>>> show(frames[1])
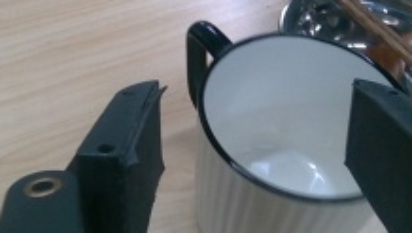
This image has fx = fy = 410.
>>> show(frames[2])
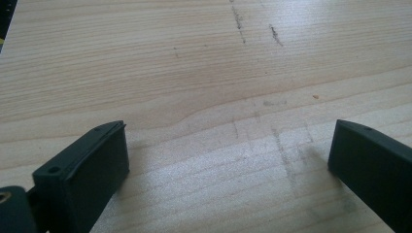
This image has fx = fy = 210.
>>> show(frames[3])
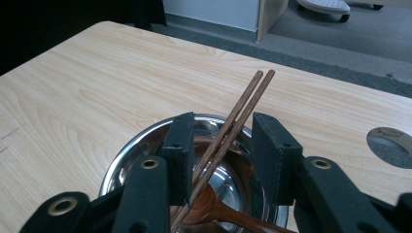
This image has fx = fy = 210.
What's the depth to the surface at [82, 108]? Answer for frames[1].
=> ~28.1 centimetres.
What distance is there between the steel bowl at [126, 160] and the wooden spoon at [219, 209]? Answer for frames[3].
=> ~8.4 centimetres.
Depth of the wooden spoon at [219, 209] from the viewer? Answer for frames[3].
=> ~15.2 centimetres.
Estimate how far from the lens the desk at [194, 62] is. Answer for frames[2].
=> ~12.5 centimetres.
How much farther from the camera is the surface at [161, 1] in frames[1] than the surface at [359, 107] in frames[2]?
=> 24.7 centimetres.
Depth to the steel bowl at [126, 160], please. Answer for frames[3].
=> ~17.4 centimetres.
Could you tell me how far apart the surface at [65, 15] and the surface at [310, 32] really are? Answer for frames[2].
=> ~16.6 centimetres.
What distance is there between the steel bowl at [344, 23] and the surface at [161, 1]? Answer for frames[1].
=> ~15.8 centimetres.
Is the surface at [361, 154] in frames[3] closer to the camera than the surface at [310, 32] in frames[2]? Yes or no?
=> No.
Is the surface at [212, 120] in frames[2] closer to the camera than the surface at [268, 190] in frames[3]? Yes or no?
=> No.
